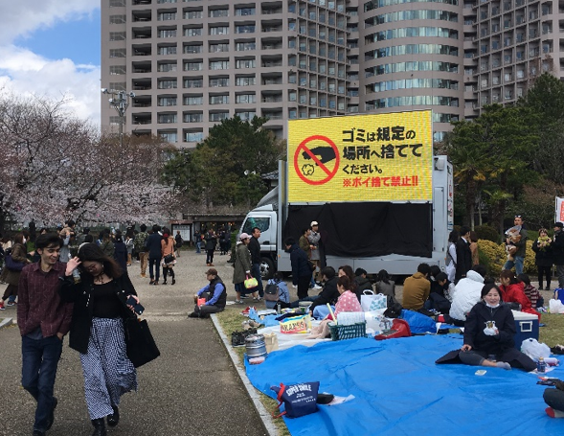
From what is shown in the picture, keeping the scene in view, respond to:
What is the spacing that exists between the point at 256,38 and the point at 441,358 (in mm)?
65253

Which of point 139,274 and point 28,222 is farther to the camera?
point 28,222

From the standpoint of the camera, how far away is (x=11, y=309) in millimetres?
12464

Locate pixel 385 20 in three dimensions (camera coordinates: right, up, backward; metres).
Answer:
(12.74, 24.34, -71.97)

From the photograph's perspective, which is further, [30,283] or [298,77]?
[298,77]

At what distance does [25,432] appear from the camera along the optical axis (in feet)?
16.4

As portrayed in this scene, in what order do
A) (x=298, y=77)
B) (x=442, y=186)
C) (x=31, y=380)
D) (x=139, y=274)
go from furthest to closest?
(x=298, y=77)
(x=139, y=274)
(x=442, y=186)
(x=31, y=380)

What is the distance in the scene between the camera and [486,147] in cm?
3240

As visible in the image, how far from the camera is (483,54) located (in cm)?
7142

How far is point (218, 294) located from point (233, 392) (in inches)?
214

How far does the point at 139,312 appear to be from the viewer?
5.05m

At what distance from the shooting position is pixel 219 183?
44484 millimetres

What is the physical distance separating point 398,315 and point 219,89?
61.6m

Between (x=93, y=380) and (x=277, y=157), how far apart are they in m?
43.3

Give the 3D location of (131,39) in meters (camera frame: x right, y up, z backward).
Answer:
(-17.95, 21.26, -68.85)

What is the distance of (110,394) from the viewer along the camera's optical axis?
484cm

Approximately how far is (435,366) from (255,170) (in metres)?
39.9

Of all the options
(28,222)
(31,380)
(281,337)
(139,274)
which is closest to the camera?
(31,380)

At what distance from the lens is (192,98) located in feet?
226

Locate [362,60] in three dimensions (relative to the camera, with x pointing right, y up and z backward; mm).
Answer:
(10216, 19981, -74263)

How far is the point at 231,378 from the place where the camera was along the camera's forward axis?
6.98 meters

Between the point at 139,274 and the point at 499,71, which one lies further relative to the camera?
the point at 499,71

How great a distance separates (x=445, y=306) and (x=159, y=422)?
6354 millimetres
